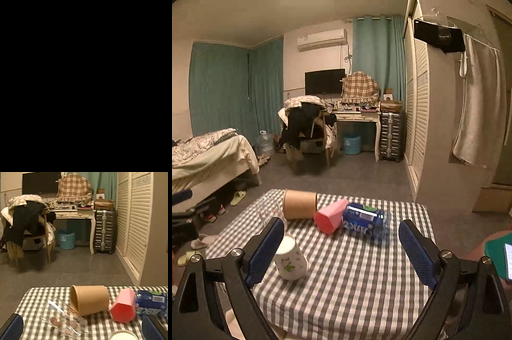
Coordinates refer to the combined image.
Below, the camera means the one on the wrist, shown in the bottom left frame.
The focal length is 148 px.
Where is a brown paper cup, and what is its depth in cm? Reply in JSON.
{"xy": [90, 302], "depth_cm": 35.6}
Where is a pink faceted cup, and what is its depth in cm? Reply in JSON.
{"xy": [123, 309], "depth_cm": 35.1}
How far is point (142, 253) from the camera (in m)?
1.359
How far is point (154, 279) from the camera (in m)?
1.267
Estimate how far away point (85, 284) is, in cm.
153.9
